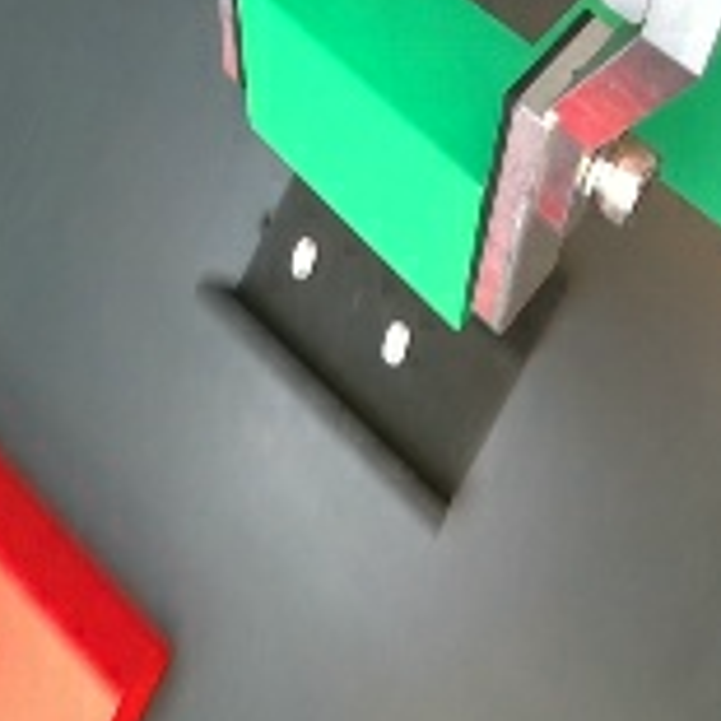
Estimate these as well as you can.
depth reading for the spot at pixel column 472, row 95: 0.132 metres.
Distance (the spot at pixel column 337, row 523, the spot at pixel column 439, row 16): 0.222 metres.
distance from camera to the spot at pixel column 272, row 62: 0.149 metres.
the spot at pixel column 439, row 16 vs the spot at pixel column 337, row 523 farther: The spot at pixel column 337, row 523.
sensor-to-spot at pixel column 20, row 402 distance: 0.363 metres.
